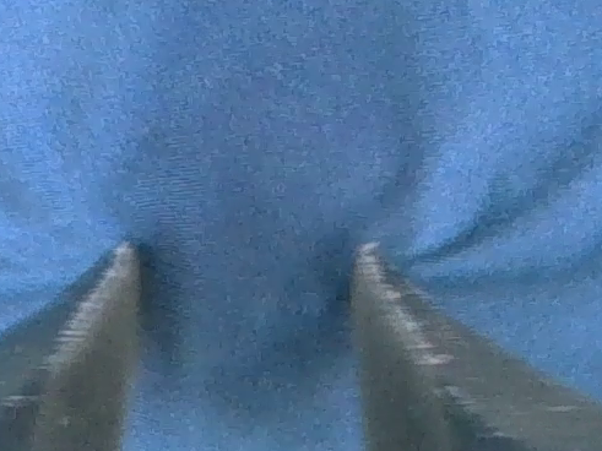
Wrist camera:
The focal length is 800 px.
**In this picture, how far from the camera is the spot at pixel x=363, y=204?**
approx. 14.2 centimeters

**Report the point-to-point distance between the spot at pixel x=584, y=75 and the spot at pixel x=99, y=373.**
approx. 9.4 centimeters

**How far away from the viewer does the spot at pixel x=106, y=297 sit?**
approx. 11.3 centimeters

**how far is the spot at pixel x=106, y=297 from the spot at pixel x=114, y=449 in real life**
approx. 2.3 centimeters

**Estimate the camera's range to the spot at pixel x=339, y=330.**
approx. 14.9 centimeters

